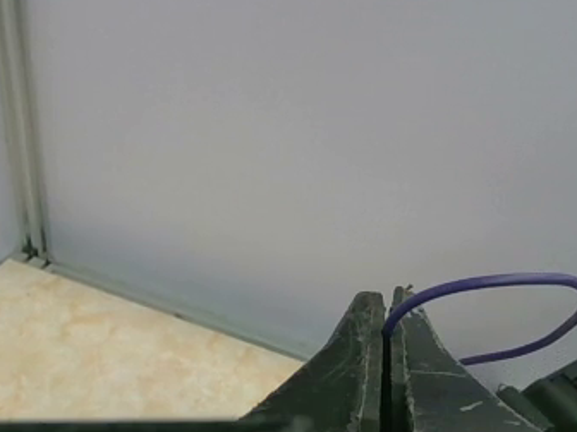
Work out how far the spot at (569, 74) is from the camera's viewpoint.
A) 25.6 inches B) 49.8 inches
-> A
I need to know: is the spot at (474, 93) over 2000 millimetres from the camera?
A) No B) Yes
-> A
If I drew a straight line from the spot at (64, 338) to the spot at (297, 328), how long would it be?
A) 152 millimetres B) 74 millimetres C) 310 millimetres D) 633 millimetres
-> C
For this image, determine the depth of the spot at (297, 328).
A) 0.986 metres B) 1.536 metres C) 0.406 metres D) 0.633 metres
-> A
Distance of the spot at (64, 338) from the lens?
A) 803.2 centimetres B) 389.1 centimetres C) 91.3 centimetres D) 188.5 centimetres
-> C
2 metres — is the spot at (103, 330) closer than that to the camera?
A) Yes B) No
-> A
